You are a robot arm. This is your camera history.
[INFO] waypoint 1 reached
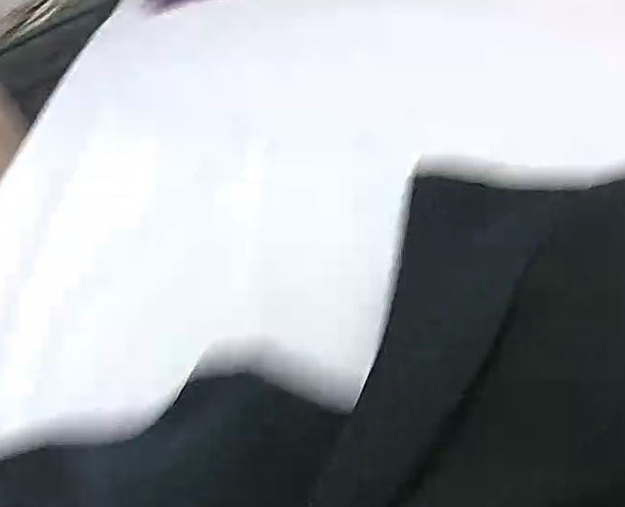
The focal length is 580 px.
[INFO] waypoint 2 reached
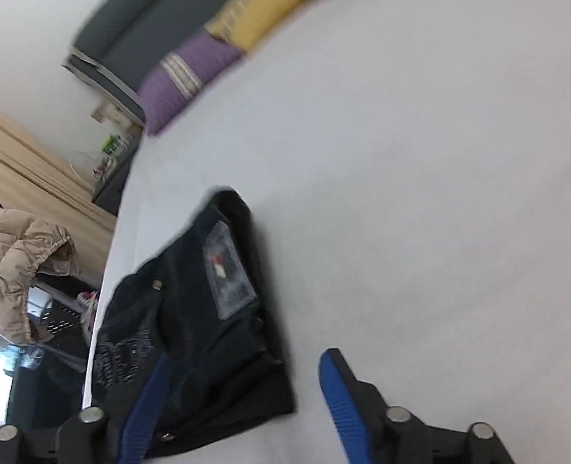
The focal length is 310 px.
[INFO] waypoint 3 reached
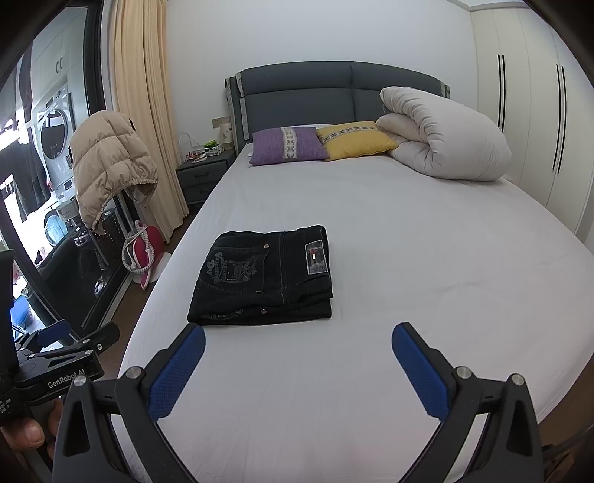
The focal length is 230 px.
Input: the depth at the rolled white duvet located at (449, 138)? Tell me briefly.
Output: It's 751 mm away.
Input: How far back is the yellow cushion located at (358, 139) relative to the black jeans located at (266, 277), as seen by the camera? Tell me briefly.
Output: 687 mm, approximately.
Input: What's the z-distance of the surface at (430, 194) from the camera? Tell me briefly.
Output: Looks like 742 mm.
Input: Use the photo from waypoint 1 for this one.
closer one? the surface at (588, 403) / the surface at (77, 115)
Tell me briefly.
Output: The surface at (588, 403) is nearer the lens.
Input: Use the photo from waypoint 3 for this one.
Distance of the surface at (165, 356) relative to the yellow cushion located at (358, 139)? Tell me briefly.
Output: It comes to 1296 mm.
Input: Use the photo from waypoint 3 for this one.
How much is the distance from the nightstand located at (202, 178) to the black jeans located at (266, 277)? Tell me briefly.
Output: Estimated: 1581 mm.
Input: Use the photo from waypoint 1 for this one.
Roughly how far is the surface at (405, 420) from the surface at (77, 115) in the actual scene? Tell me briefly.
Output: Around 640 mm.
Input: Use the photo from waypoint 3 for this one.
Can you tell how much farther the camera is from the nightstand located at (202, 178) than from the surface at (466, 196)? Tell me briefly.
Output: Roughly 915 mm.
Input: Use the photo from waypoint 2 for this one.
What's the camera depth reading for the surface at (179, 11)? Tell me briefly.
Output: 1285 mm or so.
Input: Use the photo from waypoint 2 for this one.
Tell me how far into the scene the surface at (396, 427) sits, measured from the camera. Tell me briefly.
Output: Close to 68 mm.
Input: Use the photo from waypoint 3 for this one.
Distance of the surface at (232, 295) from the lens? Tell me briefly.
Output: About 387 mm from the camera.
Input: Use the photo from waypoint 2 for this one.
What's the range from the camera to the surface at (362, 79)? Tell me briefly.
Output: Roughly 342 mm from the viewpoint.
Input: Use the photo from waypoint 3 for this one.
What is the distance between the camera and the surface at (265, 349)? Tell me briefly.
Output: Looks like 323 mm.
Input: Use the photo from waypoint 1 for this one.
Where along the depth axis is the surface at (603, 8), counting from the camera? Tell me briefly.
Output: The surface at (603, 8) sits about 656 mm away.
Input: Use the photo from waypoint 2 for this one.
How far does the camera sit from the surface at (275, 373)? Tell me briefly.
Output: About 186 mm.
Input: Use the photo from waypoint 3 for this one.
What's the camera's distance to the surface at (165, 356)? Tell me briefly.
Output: The camera is 76 mm from the surface at (165, 356).
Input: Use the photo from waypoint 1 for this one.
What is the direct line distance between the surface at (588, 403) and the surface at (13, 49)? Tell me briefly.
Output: Looks like 1789 mm.
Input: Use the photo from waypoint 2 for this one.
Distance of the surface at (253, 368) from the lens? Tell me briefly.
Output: Approximately 183 mm.
